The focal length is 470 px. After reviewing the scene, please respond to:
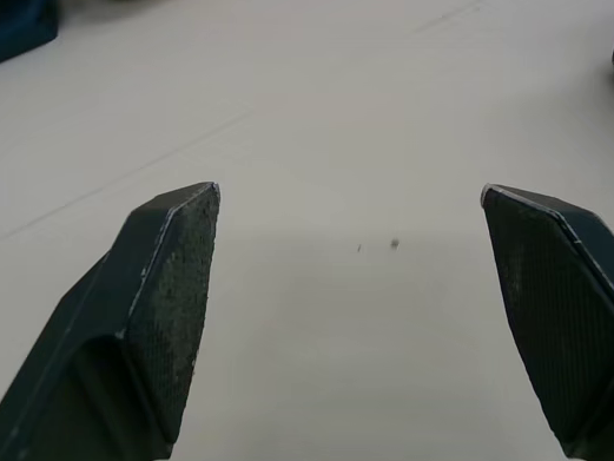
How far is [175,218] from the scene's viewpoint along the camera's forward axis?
7.3 centimetres

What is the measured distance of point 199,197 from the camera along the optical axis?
3.40 inches

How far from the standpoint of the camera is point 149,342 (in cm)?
6.2

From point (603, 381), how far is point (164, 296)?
6.1cm

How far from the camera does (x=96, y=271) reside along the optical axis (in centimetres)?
6.4

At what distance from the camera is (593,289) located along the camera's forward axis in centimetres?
6.1

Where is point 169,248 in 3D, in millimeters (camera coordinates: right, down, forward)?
(-20, 3, 69)

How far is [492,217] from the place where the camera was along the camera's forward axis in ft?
0.310

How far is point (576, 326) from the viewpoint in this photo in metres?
0.064

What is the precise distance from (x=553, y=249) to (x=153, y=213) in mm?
62

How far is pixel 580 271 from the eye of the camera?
0.063 meters

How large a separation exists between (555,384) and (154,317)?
0.199ft

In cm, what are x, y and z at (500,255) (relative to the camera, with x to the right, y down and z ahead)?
(3.8, 0.5, 9.0)

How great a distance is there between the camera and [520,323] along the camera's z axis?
3.22 inches

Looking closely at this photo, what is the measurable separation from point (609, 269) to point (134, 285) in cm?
6.4

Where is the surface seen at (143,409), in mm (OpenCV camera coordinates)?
(-23, 25, 65)
